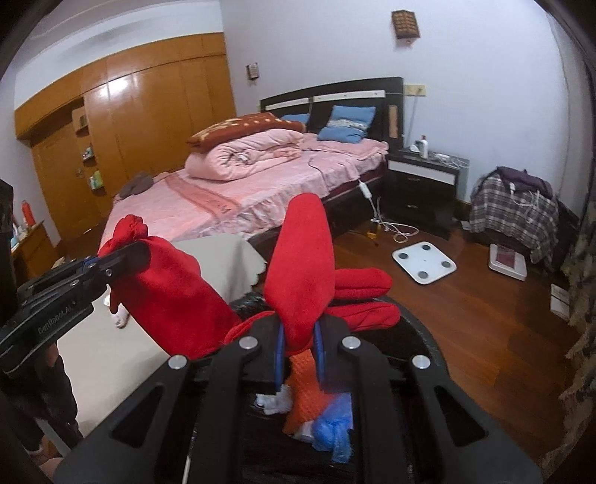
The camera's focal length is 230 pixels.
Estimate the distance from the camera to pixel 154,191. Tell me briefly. About 4.9 feet from the camera.
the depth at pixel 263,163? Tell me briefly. Depth: 4.3 feet.
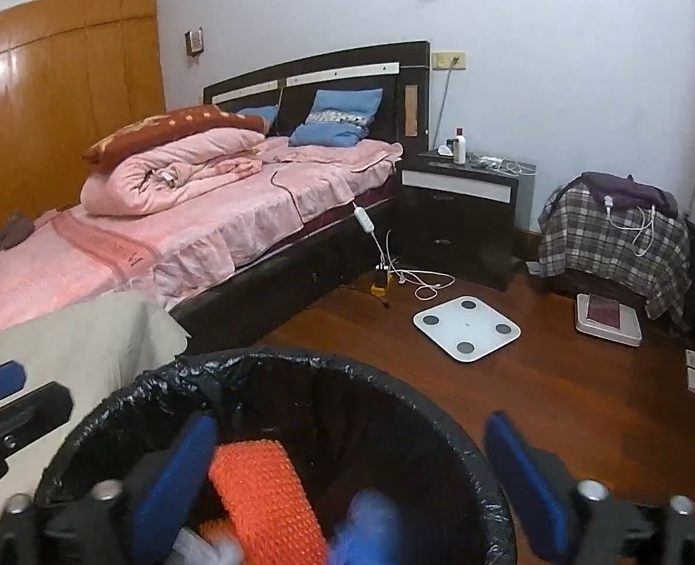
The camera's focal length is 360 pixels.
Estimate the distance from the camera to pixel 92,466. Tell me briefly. About 0.7 feet from the camera.
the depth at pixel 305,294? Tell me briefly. Depth: 4.3 feet.
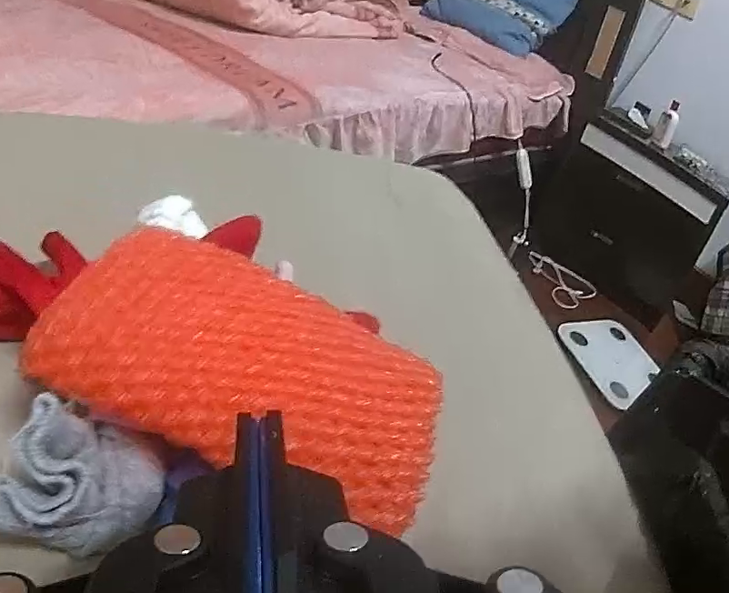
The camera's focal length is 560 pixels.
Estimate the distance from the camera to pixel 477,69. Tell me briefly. About 4.7 feet from the camera.
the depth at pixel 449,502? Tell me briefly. Depth: 0.8 feet.
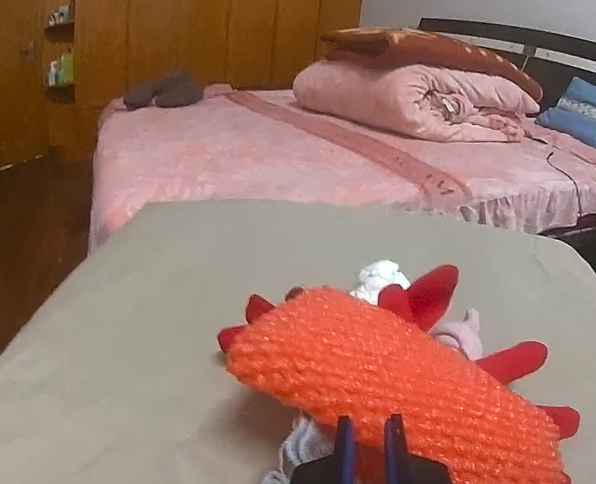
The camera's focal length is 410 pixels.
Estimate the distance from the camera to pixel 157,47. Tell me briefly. About 8.8 feet from the camera.
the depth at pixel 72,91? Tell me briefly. Depth: 8.7 feet.
